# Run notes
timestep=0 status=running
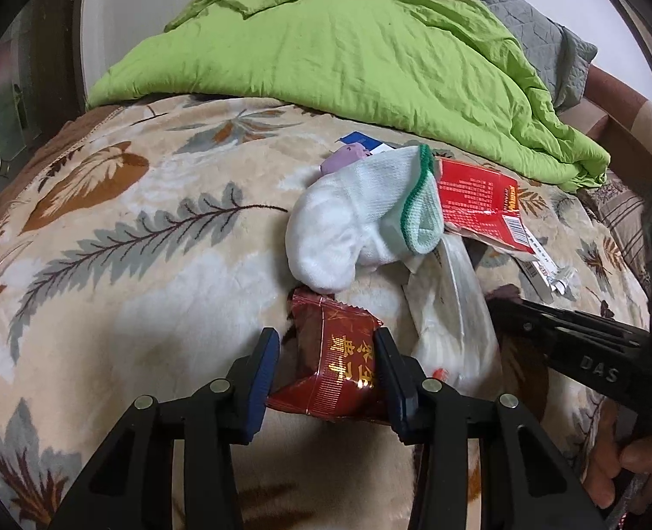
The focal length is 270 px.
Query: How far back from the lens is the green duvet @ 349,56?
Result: 13.6 in from the camera.
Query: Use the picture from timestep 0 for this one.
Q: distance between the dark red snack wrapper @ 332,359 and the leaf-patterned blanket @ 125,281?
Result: Looks like 5.4 in.
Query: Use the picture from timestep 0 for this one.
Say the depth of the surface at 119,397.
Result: Maybe 3.5 in.
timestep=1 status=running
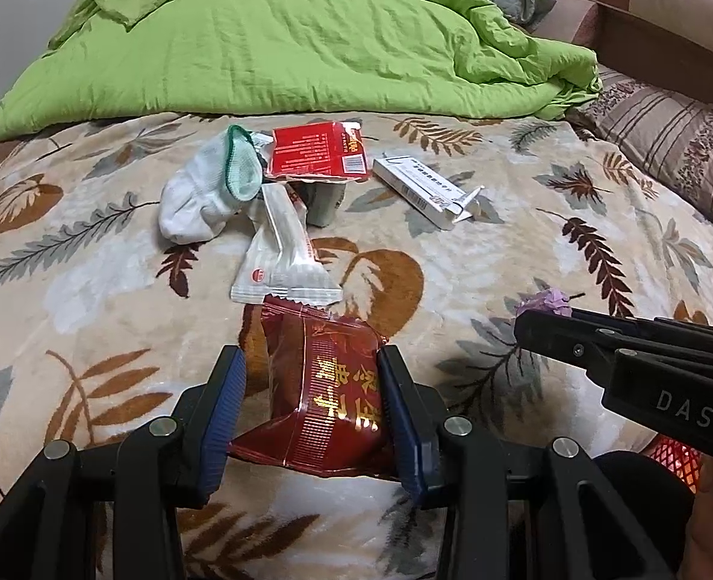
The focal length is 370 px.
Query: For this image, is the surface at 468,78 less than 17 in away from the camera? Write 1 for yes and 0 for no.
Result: 0
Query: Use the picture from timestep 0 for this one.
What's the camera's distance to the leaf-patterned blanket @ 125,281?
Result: 5.2 in from the camera.
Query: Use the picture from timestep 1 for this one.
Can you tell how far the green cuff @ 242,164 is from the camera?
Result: Its depth is about 10.3 in.
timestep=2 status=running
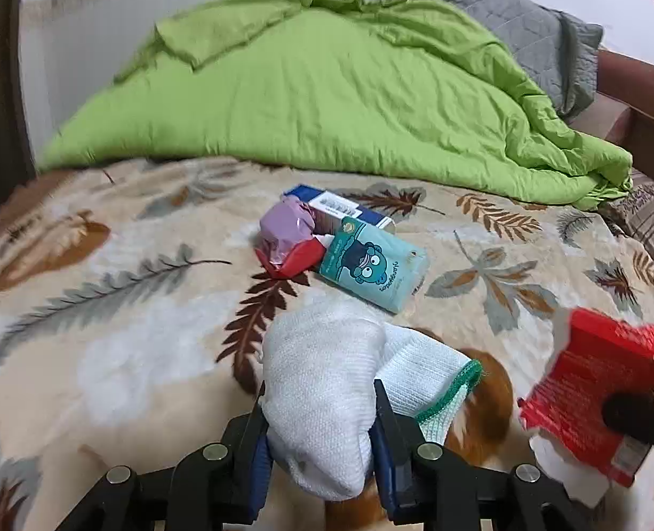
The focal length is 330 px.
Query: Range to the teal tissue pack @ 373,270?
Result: Around 9.8 in.
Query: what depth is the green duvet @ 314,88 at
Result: Close to 19.8 in.
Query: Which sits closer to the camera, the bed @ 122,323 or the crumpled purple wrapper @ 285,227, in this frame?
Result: The bed is the nearer one.
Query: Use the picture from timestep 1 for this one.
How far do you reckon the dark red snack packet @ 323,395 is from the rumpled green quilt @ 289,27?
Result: Somewhere around 26.0 in.
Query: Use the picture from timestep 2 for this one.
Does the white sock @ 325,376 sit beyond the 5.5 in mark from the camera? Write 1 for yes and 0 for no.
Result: 0
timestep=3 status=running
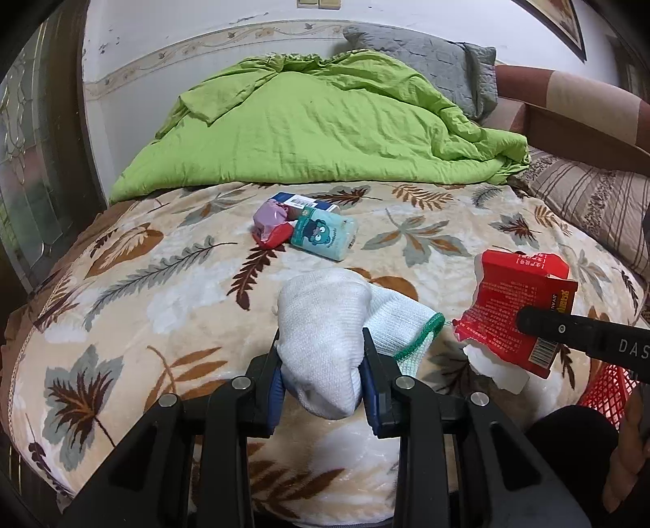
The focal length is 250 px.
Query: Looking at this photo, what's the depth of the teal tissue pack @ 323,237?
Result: 12.0 in.
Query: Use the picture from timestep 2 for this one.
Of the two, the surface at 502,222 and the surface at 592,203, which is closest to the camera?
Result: The surface at 502,222, it seems.
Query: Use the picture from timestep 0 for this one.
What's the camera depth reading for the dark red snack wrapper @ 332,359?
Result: It's roughly 3.7 in from the lens.
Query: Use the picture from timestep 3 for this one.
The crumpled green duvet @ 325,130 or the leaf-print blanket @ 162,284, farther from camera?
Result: The crumpled green duvet, by depth.
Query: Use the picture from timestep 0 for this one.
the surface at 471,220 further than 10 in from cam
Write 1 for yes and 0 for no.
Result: 0
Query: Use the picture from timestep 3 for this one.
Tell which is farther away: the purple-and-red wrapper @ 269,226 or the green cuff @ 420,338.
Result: The purple-and-red wrapper sits farther back.
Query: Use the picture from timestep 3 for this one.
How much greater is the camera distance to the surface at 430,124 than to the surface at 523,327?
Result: Roughly 19.8 in farther from the camera.
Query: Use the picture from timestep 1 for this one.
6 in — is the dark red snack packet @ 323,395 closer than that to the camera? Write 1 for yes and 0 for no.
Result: 1
